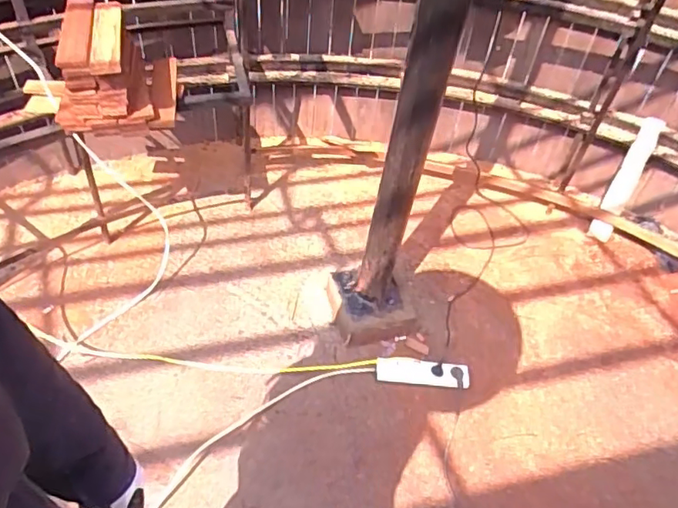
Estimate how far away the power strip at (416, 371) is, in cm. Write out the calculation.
Edges: (375, 368), (469, 377)
Real span ≈ 25.0 cm
Span in the image = √((469 - 375)² + (377 - 368)²) = 94 px
Focal length ≈ 560 px
Distance = focal length × real span / span in the image = 560 × 25.0 / 94 = 148.9 cm
